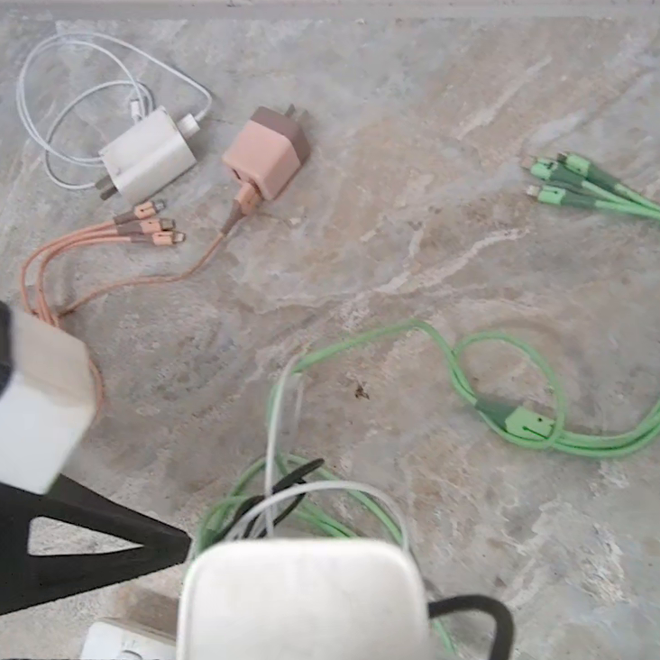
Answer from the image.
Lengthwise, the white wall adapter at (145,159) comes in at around 79 millimeters.
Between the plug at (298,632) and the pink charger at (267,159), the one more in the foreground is the plug.
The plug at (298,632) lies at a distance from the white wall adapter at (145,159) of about 430 millimeters.
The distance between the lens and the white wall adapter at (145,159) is 437 millimeters.
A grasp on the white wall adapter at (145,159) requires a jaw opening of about 49 millimeters.
